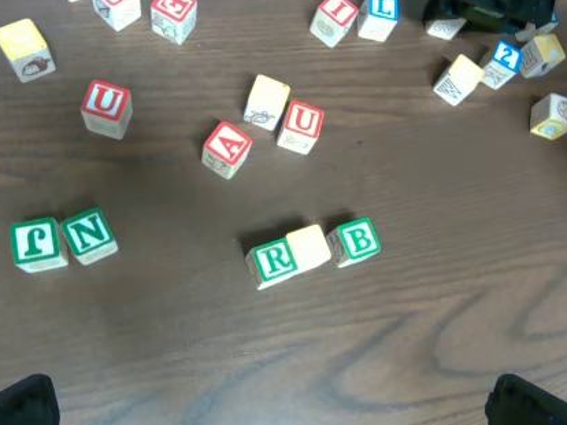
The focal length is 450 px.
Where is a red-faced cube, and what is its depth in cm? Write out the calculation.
Location: (106, 107)
Endpoints: (99, 134), (115, 85)
Apparent size = sqrt((115 - 99)^2 + (134 - 85)^2) = 52 px
Real size ≈ 4.0 cm
Distance = focal length * real size / apparent size = 450 * 4.0 / 52 = 34.6 cm
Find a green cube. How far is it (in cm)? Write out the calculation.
Location: (93, 244)
Endpoints: (79, 214), (99, 258)
Apparent size = sqrt((99 - 79)^2 + (258 - 214)^2) = 48 px
Real size ≈ 3.6 cm
Distance = focal length * real size / apparent size = 450 * 3.6 / 48 = 33.8 cm
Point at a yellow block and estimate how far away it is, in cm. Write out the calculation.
Location: (17, 36)
Endpoints: (1, 46), (38, 31)
Apparent size = sqrt((38 - 1)^2 + (46 - 31)^2) = 40 px
Real size ≈ 3.0 cm
Distance = focal length * real size / apparent size = 450 * 3.0 / 40 = 33.8 cm
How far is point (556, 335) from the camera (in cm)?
41.2
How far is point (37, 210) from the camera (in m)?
0.342
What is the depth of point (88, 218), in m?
0.318
